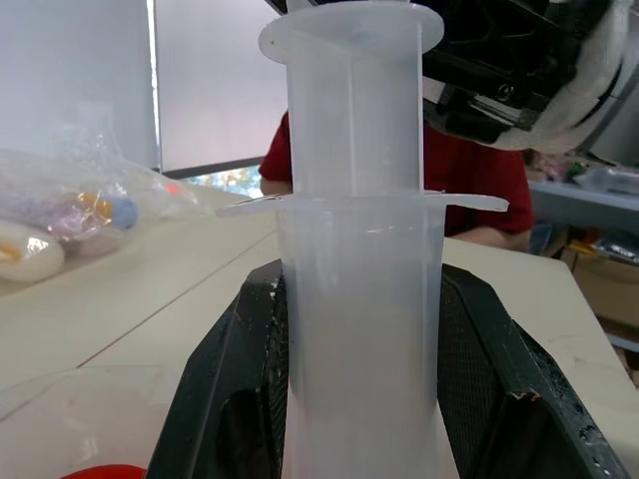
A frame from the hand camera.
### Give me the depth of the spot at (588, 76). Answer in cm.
12.0 cm

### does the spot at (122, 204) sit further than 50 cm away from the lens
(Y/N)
N

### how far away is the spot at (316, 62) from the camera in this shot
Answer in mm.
80 mm

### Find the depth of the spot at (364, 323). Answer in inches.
3.1 in

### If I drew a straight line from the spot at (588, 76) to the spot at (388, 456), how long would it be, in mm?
125 mm

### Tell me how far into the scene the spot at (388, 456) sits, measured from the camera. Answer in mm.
86 mm

